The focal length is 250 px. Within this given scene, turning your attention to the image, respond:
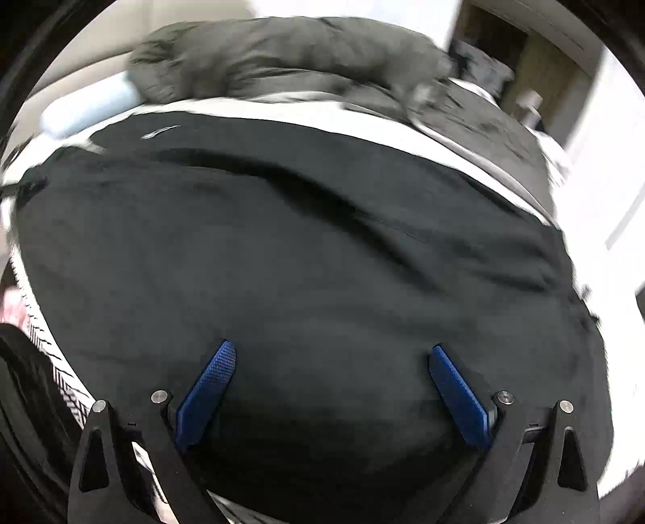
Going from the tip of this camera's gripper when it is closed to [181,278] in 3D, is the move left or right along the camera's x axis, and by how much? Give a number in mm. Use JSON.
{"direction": "left", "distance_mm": 93}

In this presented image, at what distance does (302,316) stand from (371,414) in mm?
61

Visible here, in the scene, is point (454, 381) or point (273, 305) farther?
point (273, 305)

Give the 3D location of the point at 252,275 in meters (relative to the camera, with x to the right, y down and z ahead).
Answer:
(-0.045, 0.000, 0.143)

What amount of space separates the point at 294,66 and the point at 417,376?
0.867 m

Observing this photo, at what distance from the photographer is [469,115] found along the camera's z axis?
61.3cm

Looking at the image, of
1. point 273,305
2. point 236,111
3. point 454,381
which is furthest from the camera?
point 236,111

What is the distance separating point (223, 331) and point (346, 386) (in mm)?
67

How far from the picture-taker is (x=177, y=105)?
0.540 meters

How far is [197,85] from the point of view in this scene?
1.811 ft

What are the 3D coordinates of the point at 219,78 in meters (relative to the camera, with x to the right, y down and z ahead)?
(-0.348, -0.619, 0.542)

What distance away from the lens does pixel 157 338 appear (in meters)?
0.109

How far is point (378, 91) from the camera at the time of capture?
612 millimetres

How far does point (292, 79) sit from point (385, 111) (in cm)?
30.5

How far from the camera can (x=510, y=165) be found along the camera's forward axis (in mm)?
482

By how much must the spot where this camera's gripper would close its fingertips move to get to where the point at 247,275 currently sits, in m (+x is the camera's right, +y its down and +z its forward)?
(-0.050, -0.036, 0.013)

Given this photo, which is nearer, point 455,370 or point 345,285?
point 455,370

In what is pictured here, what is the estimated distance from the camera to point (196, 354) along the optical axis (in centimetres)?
10.9

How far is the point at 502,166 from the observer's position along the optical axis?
1.541 feet

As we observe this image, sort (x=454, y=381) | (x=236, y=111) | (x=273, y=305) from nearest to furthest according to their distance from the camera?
(x=454, y=381), (x=273, y=305), (x=236, y=111)

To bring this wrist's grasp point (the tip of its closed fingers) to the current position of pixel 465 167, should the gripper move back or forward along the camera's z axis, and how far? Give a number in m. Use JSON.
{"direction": "forward", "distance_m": 0.339}

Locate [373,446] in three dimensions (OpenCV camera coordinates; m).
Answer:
(0.020, 0.077, 0.091)

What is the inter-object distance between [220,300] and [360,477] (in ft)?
0.379

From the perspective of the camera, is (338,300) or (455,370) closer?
(455,370)

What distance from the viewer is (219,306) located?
12.7 centimetres

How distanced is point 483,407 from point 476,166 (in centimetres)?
62.5

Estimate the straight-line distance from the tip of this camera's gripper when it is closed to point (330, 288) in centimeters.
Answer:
3.2
